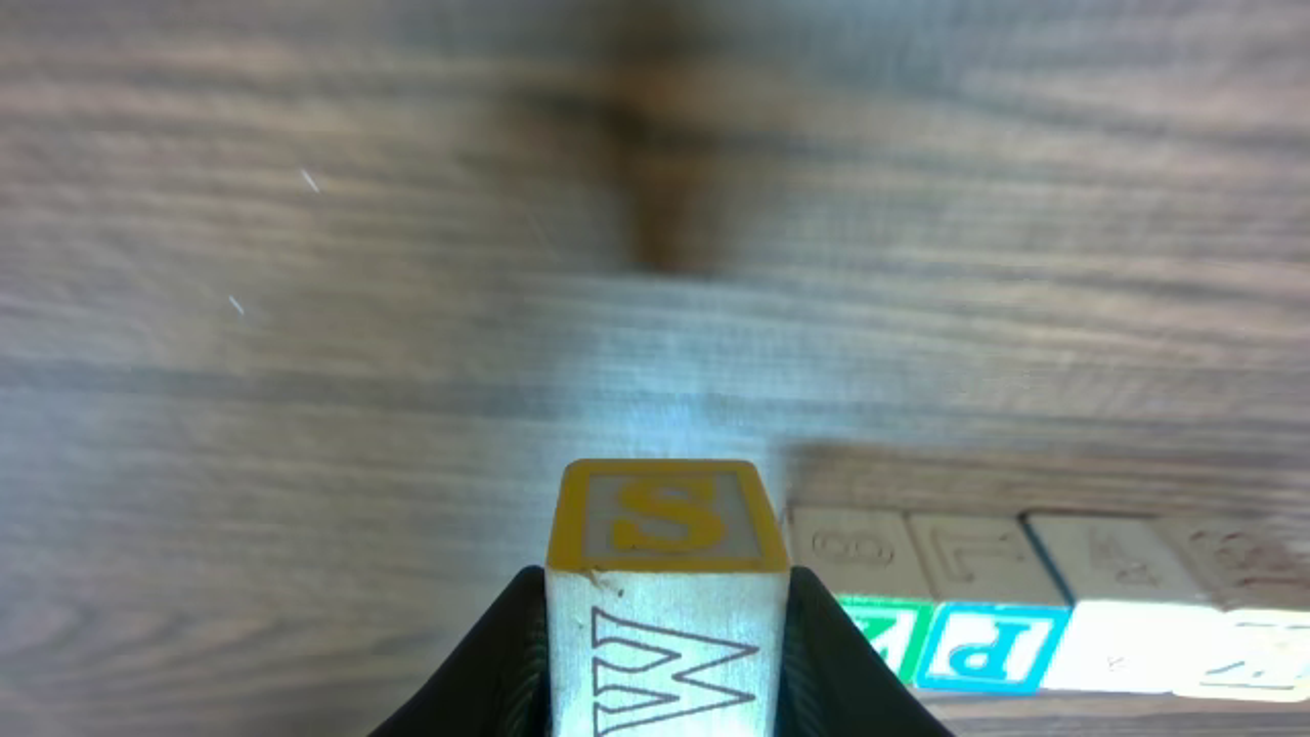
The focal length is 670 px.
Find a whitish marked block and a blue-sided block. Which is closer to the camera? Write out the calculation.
Whitish marked block: at (666, 561), depth ≈ 8.1 cm
Blue-sided block: at (993, 641), depth ≈ 15.0 cm
Depths: 8.1 < 15.0
Answer: whitish marked block
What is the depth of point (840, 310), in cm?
14.4
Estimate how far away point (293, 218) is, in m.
0.141
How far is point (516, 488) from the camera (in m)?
0.174
